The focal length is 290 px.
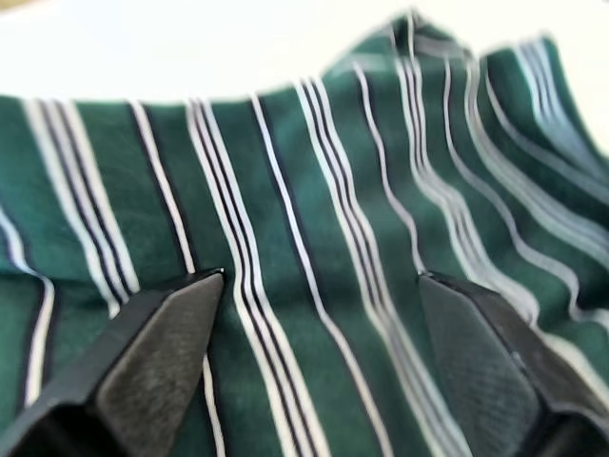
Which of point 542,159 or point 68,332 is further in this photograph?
point 542,159

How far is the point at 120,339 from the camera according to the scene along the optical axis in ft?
0.19

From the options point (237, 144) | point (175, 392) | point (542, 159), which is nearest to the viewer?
point (175, 392)

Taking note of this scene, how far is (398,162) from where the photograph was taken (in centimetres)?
11.9

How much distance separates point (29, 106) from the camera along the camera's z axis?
70 mm

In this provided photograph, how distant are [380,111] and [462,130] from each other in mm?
42

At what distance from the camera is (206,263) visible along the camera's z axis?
94 mm

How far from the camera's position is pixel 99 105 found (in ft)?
0.26

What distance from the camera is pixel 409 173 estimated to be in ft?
0.39

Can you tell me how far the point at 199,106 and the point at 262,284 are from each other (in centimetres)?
6.1

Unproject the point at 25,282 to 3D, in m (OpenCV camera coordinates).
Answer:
(-0.079, 0.010, 0.079)

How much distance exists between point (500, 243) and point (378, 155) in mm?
61

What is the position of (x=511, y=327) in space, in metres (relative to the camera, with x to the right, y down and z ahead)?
(0.043, 0.017, 0.062)

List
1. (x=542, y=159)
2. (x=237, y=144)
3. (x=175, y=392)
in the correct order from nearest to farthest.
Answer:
(x=175, y=392), (x=237, y=144), (x=542, y=159)

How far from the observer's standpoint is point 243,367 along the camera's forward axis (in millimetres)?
85

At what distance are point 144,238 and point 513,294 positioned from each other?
0.420 feet

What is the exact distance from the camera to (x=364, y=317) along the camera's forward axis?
0.319 ft

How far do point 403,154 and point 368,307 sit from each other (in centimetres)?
6.7

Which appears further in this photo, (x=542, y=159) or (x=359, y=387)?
(x=542, y=159)

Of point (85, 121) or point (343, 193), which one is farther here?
point (343, 193)

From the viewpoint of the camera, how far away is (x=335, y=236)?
10.2cm

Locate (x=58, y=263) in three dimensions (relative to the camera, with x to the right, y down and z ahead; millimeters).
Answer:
(-70, 4, 79)

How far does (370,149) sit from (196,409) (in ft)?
0.35
